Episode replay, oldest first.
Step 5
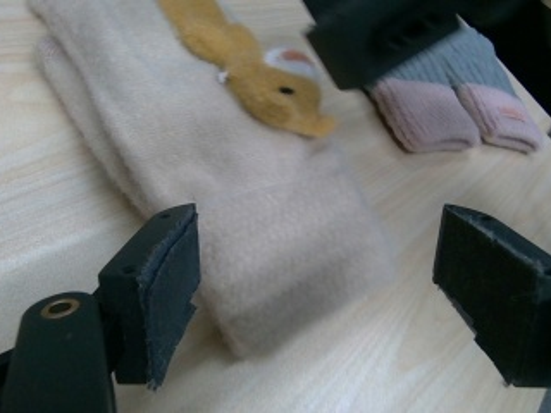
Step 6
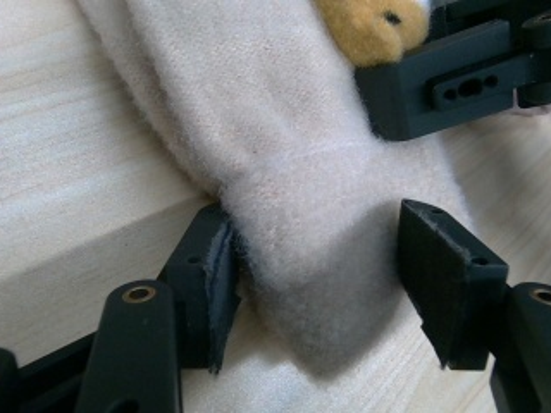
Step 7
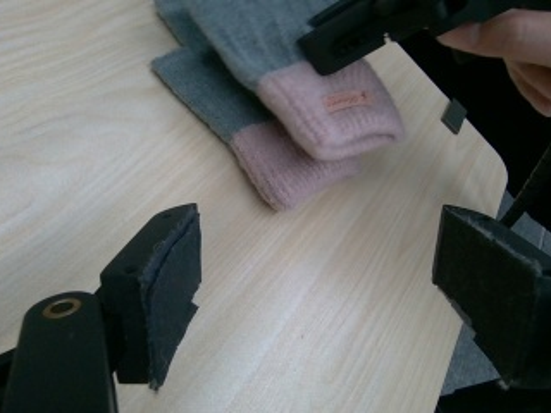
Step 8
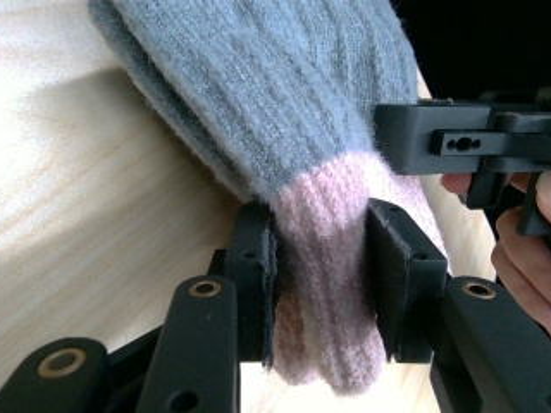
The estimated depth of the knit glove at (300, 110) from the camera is 83 millimeters.
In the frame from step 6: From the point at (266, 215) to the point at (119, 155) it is 44 millimeters.
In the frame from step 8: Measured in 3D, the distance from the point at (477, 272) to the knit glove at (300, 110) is 261 millimeters.
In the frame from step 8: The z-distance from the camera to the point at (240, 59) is 82 millimeters.
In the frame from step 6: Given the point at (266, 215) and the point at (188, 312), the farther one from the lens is the point at (266, 215).
